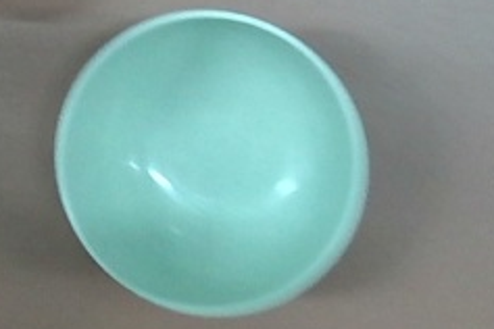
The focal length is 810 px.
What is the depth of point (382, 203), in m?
0.41
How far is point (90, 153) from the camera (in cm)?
38.2
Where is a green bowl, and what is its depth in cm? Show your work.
Pixel: (213, 148)
Endpoints: (100, 52), (322, 274)
Apparent size = √((322 − 100)² + (274 − 52)²) = 314 px
Physical size ≈ 14.1 cm
Depth = focal length × physical size ÷ apparent size = 810 × 14.1 ÷ 314 = 36.4 cm
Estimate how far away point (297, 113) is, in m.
0.39
